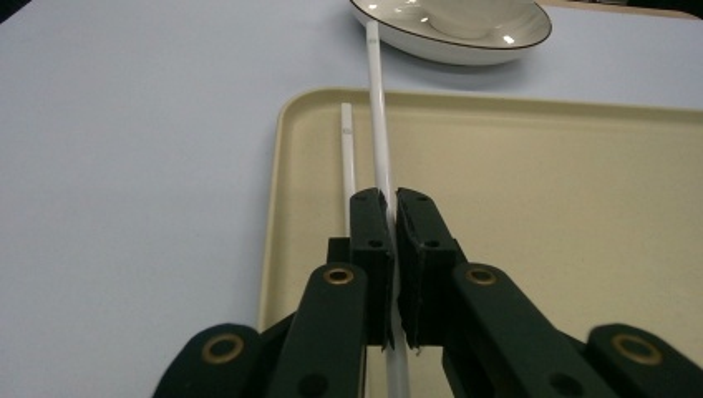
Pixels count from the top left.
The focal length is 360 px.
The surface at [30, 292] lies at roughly 13.7 centimetres from the camera.
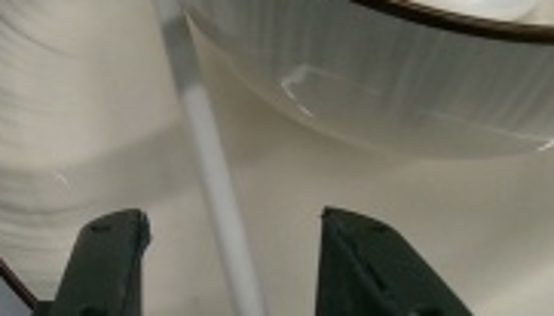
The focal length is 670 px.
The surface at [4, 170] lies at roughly 13.3 centimetres from the camera.
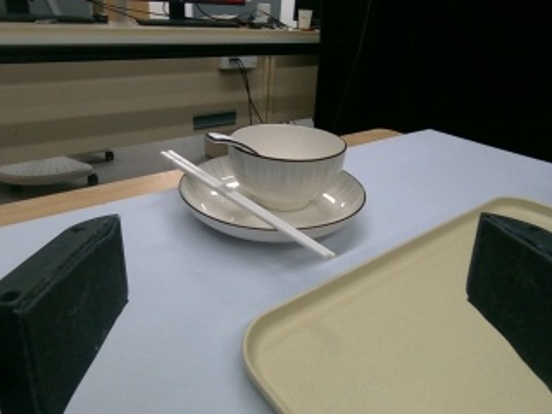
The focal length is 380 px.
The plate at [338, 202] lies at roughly 38.4 centimetres from the camera.
